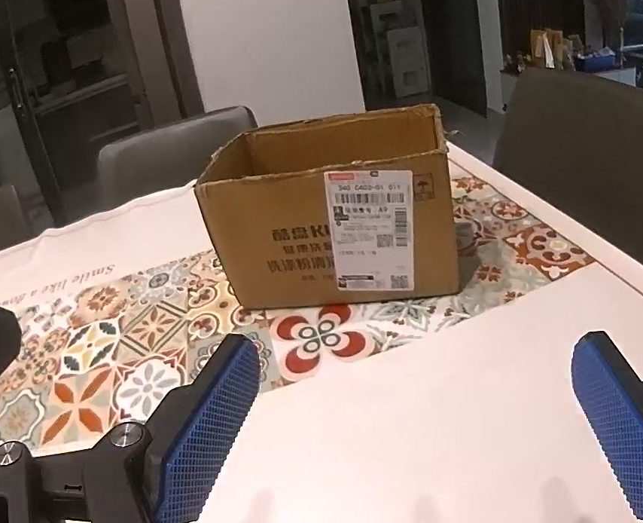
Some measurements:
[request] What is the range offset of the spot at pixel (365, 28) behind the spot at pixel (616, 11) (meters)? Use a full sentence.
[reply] Along the optical axis, the spot at pixel (365, 28) is offset behind the spot at pixel (616, 11) by 1.46 meters.
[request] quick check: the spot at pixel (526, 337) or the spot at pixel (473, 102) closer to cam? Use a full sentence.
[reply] Depth-wise, of the spot at pixel (526, 337) and the spot at pixel (473, 102), the nearer is the spot at pixel (526, 337).
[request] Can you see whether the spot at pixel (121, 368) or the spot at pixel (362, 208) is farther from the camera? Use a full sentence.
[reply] Checking the spot at pixel (121, 368) against the spot at pixel (362, 208), the farther from the camera turns out to be the spot at pixel (121, 368).
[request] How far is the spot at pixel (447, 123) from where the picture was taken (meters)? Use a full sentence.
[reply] The spot at pixel (447, 123) lies at roughly 3.00 meters from the camera.
